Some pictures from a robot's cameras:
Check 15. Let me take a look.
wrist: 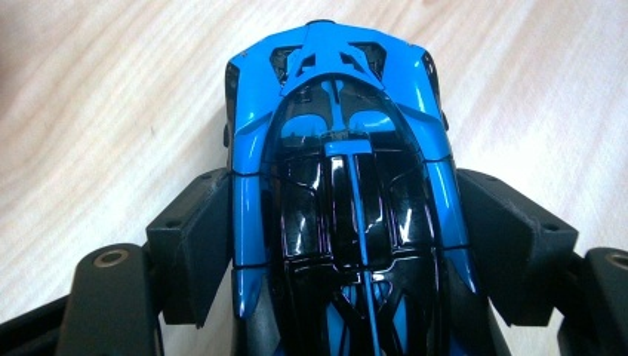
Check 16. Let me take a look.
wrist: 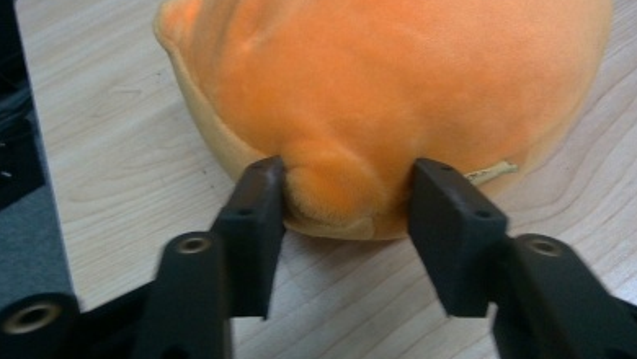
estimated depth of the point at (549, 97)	10.7 centimeters.
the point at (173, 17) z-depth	13.4 centimeters.
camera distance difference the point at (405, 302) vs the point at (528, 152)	2.3 centimeters.
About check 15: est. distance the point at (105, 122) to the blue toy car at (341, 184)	11.7 centimeters.
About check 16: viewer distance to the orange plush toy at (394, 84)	10.3 centimeters.
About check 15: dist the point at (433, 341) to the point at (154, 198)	11.0 centimeters.
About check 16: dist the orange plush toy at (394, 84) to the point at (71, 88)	23.0 centimeters.
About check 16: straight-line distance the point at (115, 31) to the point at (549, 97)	27.7 centimeters.
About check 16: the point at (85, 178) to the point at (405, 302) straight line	17.9 centimeters.
